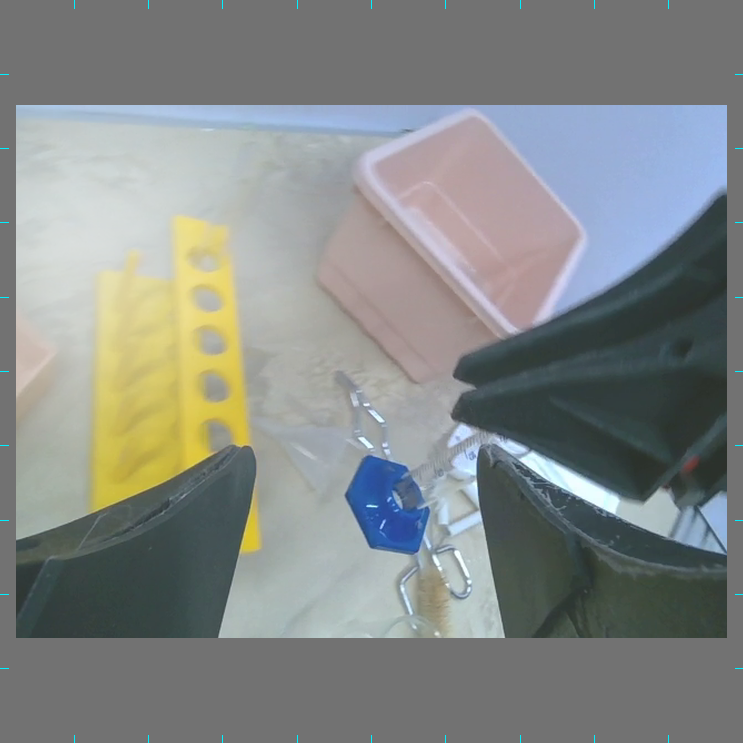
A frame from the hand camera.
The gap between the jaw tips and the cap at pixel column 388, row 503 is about 11 cm.
